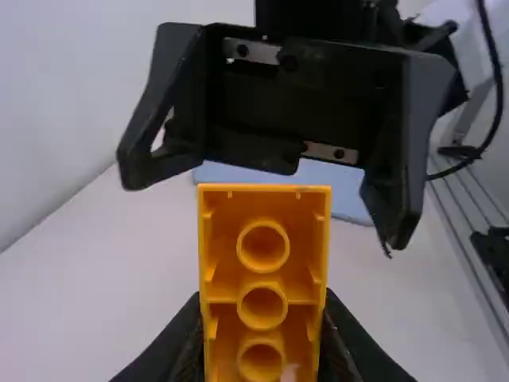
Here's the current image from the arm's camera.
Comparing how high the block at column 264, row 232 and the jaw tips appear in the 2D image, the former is higher.
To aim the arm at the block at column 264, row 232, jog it 0.0 inches right and 1.0 inches up.
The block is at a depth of 3.3 inches.
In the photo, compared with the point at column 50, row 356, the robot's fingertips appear higher.
